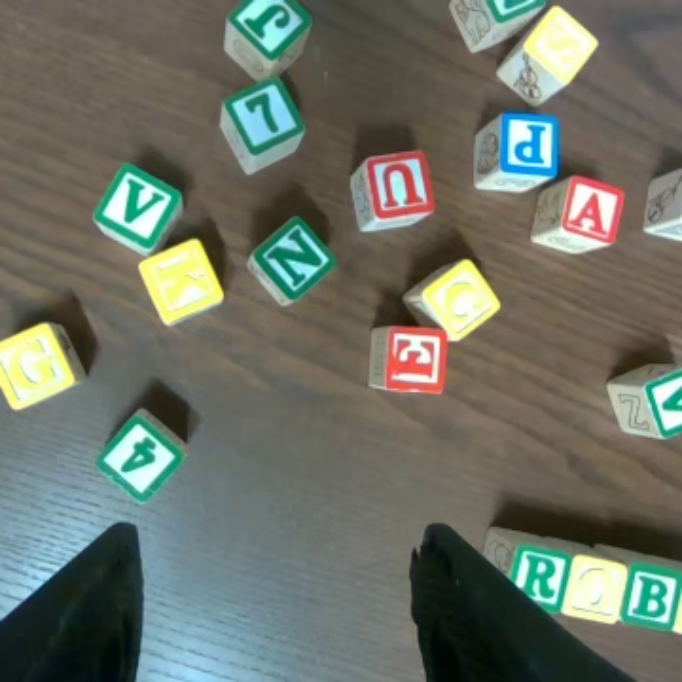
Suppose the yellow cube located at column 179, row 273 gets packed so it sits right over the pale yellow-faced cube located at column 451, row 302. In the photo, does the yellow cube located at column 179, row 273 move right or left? Right.
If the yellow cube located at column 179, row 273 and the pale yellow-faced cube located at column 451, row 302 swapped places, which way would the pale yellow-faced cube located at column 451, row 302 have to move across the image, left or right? Left.
